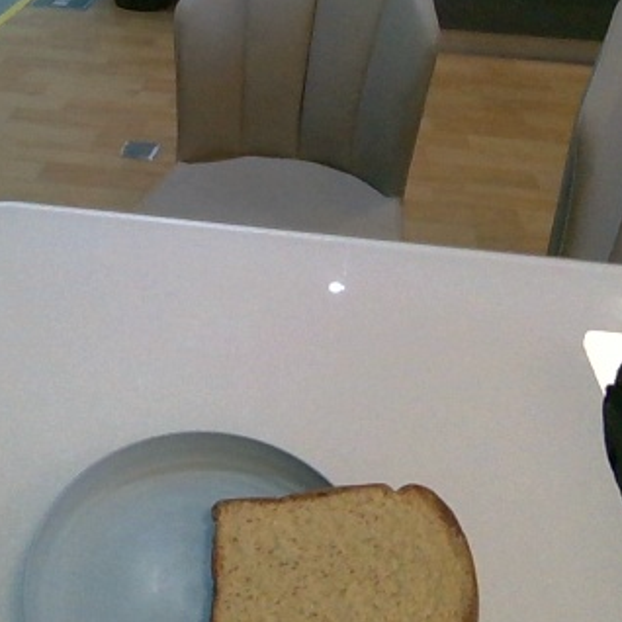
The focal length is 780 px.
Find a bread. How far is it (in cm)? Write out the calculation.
Position in the image: (335, 577)
Opposite edges: (214, 577), (474, 577)
Size in pixels = 474 − 214 = 260 px
Real size ≈ 14.1 cm
Depth = focal length × real size ÷ size in pixels = 780 × 14.1 ÷ 260 = 42.3 cm
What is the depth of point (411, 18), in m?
1.15
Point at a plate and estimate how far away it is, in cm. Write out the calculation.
Position in the image: (118, 568)
Opposite edges: (62, 491), (211, 592)
Size in pixels = √((211 − 62)² + (592 − 491)²) = 180 px
Real size ≈ 11.3 cm
Depth = focal length × real size ÷ size in pixels = 780 × 11.3 ÷ 180 = 49.0 cm
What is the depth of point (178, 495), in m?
0.51
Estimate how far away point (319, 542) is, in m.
0.44
